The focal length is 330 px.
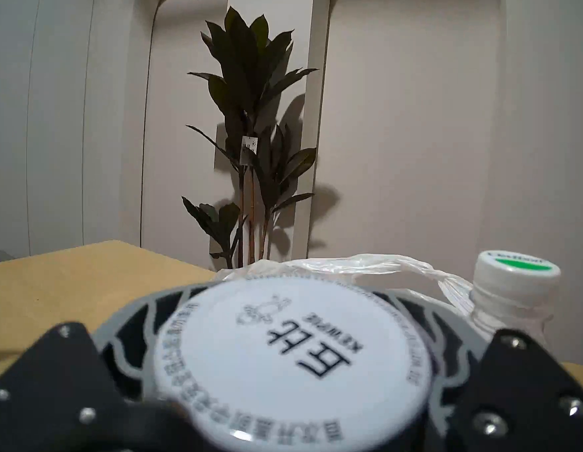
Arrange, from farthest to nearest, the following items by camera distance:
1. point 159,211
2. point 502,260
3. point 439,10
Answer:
point 159,211 → point 439,10 → point 502,260

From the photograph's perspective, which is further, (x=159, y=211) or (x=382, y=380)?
(x=159, y=211)

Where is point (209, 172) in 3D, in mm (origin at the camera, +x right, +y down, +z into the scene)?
(-494, -313, 1917)

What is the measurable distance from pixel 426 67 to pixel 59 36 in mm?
2277

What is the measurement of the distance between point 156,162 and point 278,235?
3.687ft

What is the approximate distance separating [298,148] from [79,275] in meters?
1.11

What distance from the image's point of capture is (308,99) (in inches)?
56.66

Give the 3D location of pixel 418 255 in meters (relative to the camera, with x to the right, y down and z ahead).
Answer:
(0.581, 0.144, 1.475)

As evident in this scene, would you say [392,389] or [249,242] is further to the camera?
[249,242]

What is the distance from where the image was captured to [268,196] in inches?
56.31

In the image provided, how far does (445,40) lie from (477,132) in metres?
0.43

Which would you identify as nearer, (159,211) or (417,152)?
(417,152)

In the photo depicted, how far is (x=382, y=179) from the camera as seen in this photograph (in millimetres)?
1497

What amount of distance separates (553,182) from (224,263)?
5.105ft

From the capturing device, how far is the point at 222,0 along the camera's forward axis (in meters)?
1.71

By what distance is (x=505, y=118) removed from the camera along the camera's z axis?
1079mm

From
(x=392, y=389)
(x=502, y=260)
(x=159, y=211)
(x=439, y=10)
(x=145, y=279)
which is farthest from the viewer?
(x=159, y=211)

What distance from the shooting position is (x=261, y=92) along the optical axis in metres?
1.32

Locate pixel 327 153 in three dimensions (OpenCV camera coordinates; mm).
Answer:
(183, -356, 1604)

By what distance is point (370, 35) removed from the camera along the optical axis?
1.41 metres

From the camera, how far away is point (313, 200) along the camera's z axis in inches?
65.97

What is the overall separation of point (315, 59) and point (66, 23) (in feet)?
5.86

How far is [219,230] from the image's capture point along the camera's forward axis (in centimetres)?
137.3
